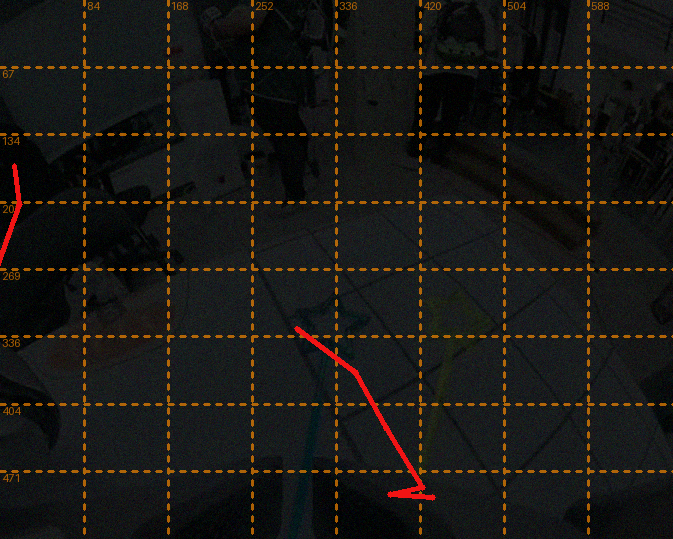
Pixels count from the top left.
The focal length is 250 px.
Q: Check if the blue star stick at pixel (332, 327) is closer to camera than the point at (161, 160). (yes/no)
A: yes
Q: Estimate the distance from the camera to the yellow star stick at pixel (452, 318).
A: 155 millimeters
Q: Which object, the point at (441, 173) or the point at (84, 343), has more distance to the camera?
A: the point at (441, 173)
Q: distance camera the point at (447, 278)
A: 180 millimeters
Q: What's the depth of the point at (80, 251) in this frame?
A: 479 millimeters
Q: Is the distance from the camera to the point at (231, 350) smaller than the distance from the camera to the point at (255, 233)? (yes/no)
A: yes
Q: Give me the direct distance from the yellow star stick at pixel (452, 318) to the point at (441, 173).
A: 2308 millimeters
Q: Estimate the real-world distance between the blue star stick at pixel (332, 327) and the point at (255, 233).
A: 1533 millimeters
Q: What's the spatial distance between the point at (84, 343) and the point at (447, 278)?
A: 280 millimeters
